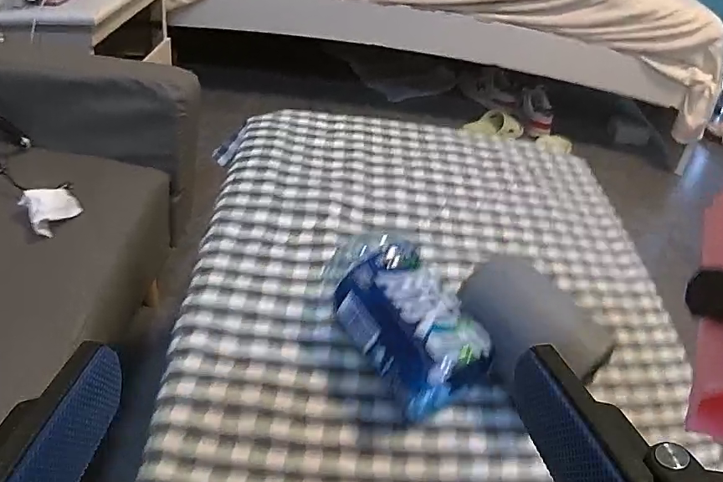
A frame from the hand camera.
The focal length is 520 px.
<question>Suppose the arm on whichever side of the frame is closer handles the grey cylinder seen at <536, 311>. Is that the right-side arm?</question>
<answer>yes</answer>
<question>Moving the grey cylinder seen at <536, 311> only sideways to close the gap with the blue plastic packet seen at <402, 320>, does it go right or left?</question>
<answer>left</answer>
